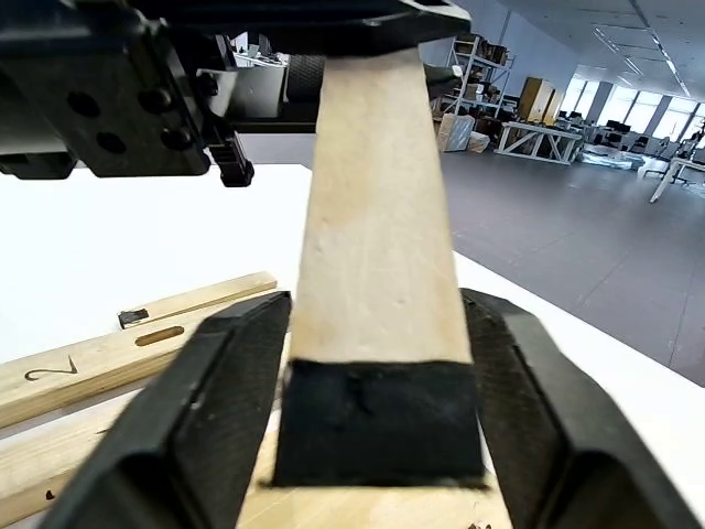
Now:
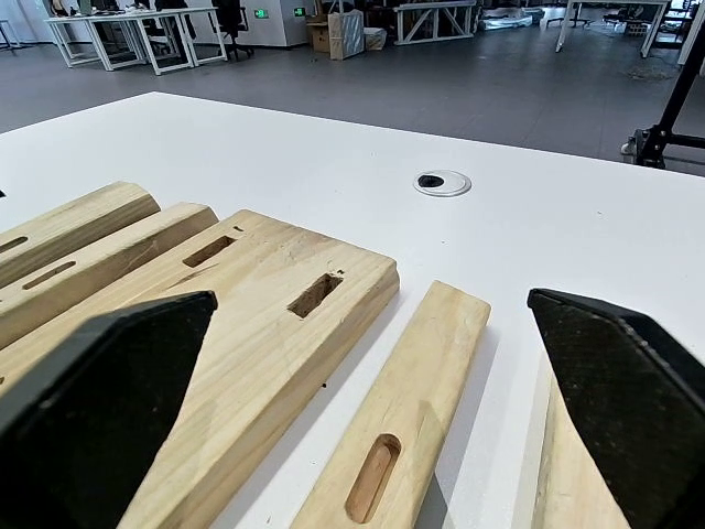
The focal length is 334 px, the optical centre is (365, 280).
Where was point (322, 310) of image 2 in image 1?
out of view
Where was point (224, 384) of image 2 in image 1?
out of view
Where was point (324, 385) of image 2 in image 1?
out of view
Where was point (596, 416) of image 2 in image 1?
on the gripper
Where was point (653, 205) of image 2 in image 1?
out of view
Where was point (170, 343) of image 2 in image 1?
on the gripper
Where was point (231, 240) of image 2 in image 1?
hidden
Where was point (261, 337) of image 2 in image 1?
out of view
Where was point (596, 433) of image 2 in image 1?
on the gripper
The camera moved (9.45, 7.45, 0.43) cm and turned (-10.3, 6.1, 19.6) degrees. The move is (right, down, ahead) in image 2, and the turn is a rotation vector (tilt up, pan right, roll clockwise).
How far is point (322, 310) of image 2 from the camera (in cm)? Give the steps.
Same point in image 1: out of view, so can't triangulate
Depth: about 17.6 cm
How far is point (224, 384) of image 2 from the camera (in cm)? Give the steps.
Same point in image 1: out of view, so can't triangulate
Depth: about 14.6 cm
